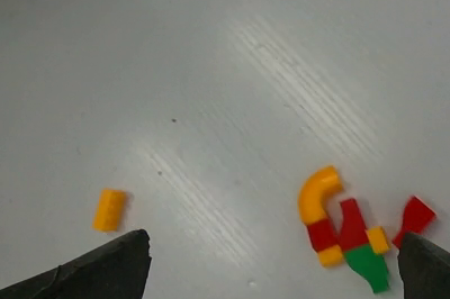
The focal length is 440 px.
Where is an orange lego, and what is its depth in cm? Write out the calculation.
Position in the image: (110, 209)
Edge pixels: (105, 230), (115, 190)
Size in the image = sqrt((115 - 105)^2 + (230 - 190)^2) = 41 px
True size ≈ 3.1 cm
Distance = focal length * true size / size in the image = 440 * 3.1 / 41 = 33.3 cm
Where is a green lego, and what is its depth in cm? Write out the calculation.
Position in the image: (370, 265)
Edge pixels: (354, 249), (389, 286)
Size in the image = sqrt((389 - 354)^2 + (286 - 249)^2) = 51 px
True size ≈ 3.1 cm
Distance = focal length * true size / size in the image = 440 * 3.1 / 51 = 26.7 cm
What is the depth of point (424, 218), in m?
0.274
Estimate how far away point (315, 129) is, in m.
0.308
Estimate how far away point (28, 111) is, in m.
0.370
